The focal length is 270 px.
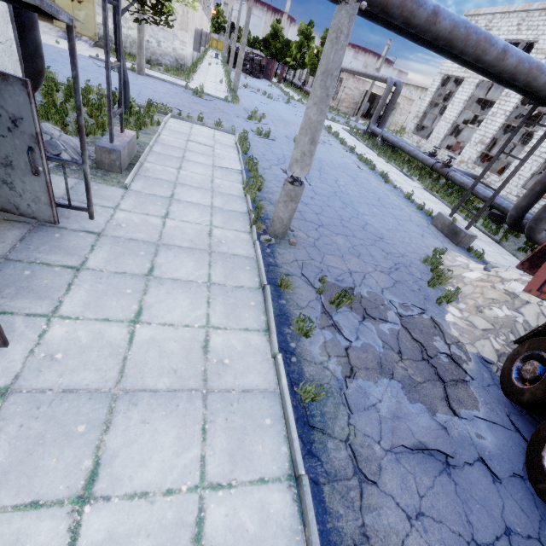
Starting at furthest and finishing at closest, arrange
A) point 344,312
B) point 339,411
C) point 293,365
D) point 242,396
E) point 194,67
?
1. point 194,67
2. point 344,312
3. point 293,365
4. point 339,411
5. point 242,396

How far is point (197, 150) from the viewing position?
399 inches

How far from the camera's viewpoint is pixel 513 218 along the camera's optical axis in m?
11.7

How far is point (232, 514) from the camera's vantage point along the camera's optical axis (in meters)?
2.62

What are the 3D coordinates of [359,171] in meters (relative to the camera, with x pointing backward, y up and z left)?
(-15.62, 5.83, -4.95)

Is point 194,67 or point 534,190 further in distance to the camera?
point 194,67

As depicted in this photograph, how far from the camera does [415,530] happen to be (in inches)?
117

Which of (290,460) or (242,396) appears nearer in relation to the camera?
(290,460)

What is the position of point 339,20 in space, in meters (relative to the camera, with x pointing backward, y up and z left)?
(-4.82, 4.46, -1.17)

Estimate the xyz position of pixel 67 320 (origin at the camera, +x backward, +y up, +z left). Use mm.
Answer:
(-3611, -626, 2714)

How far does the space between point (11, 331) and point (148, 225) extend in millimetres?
3015

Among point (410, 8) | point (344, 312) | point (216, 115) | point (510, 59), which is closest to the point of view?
point (344, 312)

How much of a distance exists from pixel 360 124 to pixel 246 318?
41553 mm

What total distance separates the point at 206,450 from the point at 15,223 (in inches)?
193

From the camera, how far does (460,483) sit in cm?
352

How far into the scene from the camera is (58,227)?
4883mm

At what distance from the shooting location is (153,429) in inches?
116

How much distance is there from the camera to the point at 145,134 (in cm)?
980

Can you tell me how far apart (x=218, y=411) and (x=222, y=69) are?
4800cm

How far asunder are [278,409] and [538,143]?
37.5 feet

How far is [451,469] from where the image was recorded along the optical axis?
3.62m

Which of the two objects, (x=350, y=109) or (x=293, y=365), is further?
(x=350, y=109)

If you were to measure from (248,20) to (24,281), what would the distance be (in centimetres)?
2619
